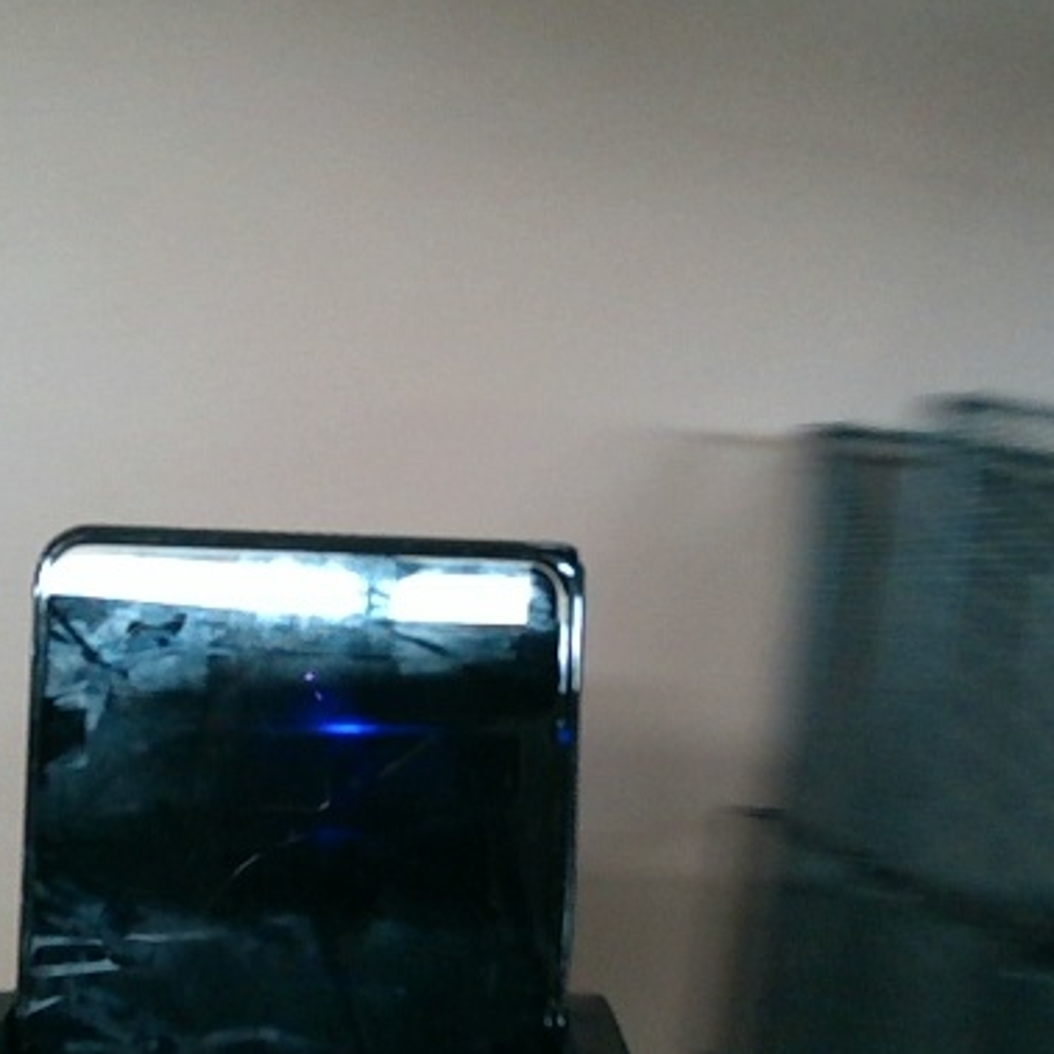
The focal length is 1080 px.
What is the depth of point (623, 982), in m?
0.37
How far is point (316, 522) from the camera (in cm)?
34.8
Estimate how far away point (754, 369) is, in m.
0.37
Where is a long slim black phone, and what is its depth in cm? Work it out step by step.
Position in the image: (296, 876)
Opposite edges: (24, 915), (567, 937)
Size in pixels = √((567 − 24)² + (937 − 915)²) = 543 px
Real size ≈ 7.0 cm
Depth = focal length × real size ÷ size in pixels = 1080 × 7.0 ÷ 543 = 13.9 cm
